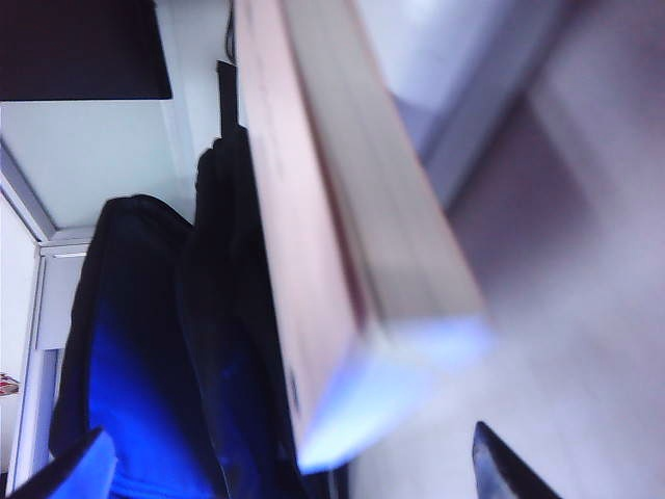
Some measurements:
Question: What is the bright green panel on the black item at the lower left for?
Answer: The panel on that black item is blue, not green, and its purpose isn't clear.

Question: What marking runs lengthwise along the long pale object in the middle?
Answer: A dark line between two bands

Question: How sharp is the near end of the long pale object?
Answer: Blurry and out of focus

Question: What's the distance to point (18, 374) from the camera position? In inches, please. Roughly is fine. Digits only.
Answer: 68

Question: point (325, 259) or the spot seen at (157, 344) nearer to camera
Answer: point (325, 259)

